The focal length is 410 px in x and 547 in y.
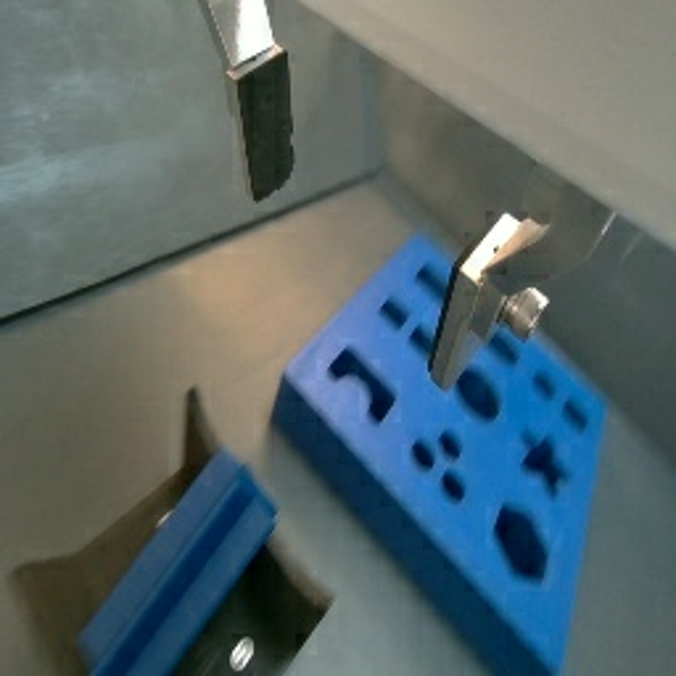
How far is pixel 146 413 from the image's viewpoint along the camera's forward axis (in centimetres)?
30.6

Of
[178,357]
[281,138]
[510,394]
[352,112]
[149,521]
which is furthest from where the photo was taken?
[352,112]

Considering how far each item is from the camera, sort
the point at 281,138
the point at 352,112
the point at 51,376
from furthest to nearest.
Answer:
the point at 352,112
the point at 51,376
the point at 281,138

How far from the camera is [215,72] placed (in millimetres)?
418

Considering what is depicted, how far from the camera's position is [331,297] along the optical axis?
433 mm

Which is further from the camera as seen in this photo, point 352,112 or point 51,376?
point 352,112

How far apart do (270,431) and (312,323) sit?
0.105m

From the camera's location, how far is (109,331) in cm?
33.1

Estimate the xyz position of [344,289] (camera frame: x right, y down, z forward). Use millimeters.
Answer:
(15, -39, 447)

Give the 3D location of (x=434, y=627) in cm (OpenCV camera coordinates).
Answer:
(7.4, 15.4, 29.0)

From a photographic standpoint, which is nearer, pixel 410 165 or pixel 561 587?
pixel 561 587

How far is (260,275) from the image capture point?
41.7 centimetres

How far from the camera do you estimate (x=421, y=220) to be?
1.866 ft

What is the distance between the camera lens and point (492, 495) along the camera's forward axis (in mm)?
301

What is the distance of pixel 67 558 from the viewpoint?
0.766ft

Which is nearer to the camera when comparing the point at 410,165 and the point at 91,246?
the point at 91,246

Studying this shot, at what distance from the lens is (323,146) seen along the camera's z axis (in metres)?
0.522

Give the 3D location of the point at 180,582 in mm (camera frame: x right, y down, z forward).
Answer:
(-72, 88, 196)

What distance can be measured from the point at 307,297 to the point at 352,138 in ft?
0.739

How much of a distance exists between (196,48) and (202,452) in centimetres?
31.3

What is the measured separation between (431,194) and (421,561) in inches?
15.46

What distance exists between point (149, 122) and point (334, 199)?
23.1cm

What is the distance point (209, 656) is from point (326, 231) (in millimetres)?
351
